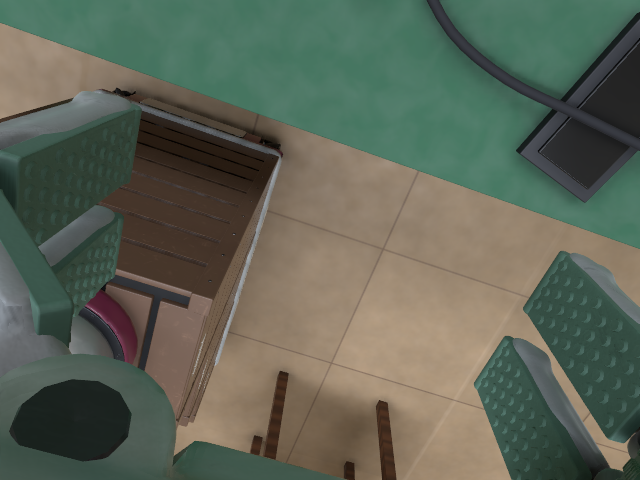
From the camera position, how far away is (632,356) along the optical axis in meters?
0.092

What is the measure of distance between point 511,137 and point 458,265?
960 millimetres

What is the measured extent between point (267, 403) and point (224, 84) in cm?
148.6

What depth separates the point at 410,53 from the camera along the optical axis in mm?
574

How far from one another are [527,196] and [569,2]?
240 millimetres

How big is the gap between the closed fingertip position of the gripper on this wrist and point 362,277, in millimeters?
1444

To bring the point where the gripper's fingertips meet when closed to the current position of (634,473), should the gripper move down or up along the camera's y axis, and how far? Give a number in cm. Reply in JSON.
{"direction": "down", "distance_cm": 2.6}

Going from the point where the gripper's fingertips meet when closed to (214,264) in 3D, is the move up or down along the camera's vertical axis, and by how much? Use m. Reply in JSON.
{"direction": "down", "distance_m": 0.029}

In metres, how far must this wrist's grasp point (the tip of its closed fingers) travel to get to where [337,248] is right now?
1.391

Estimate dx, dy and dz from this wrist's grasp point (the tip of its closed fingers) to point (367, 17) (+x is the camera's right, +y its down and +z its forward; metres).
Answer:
(0.054, -0.274, 0.430)

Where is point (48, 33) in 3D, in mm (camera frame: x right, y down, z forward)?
(-340, -259, 583)

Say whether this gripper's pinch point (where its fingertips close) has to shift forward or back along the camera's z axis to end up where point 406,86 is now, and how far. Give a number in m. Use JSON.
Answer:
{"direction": "forward", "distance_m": 0.462}

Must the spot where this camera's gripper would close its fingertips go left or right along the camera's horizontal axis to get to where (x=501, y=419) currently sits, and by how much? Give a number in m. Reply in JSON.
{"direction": "right", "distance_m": 0.047}

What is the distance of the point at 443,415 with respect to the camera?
180.7cm

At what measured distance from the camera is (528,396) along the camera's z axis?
118 millimetres

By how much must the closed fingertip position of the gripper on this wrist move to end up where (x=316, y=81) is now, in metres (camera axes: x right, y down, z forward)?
(-0.007, -0.208, 0.464)

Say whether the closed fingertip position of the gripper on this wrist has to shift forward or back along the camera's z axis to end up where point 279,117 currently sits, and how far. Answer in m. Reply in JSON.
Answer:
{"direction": "forward", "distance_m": 0.485}

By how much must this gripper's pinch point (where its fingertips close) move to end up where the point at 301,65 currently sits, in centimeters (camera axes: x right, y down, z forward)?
(-2.6, -22.6, 45.7)

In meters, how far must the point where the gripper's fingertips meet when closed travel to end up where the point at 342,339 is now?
1.586

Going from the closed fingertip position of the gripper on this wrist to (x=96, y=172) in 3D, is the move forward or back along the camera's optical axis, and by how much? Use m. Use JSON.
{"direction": "back", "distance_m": 0.030}
